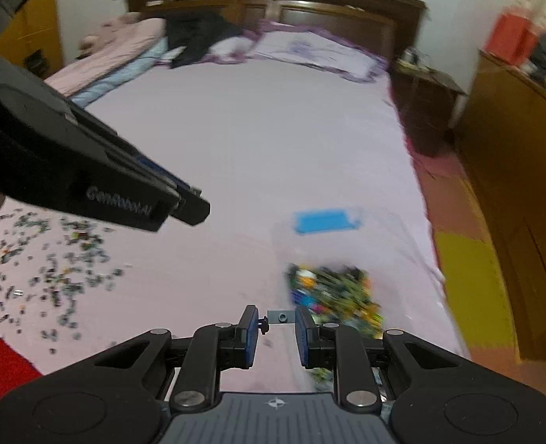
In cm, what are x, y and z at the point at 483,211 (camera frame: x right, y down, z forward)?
(112.4, -7.9, 128.6)

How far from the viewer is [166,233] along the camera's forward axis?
1.659 feet

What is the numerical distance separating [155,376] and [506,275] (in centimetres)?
141.4

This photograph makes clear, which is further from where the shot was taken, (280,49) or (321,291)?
(280,49)

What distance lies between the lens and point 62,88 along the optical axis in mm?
891

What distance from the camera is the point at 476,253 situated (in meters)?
1.113

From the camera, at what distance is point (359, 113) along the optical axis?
37.99 inches

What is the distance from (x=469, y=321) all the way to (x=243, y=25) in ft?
6.496

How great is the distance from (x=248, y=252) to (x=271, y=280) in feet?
0.213

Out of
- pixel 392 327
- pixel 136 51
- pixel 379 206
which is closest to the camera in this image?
pixel 392 327

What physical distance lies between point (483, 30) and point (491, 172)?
102.0 centimetres

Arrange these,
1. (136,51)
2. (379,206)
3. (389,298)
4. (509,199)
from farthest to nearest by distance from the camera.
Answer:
(136,51), (509,199), (379,206), (389,298)

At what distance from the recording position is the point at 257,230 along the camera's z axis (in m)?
0.526

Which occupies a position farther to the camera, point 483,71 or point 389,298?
point 483,71

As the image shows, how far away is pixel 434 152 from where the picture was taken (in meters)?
1.590

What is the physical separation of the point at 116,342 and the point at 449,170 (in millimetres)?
1851

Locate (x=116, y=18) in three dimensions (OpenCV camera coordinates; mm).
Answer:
(-1190, -1577, 1604)

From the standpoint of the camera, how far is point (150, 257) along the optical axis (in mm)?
465

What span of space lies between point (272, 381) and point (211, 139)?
0.616 m

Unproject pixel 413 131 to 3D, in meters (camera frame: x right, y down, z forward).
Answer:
(0.811, -0.542, 1.525)

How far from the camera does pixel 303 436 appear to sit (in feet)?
0.142

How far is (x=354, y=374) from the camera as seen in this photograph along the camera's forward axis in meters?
0.064

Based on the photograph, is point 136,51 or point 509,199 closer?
point 509,199
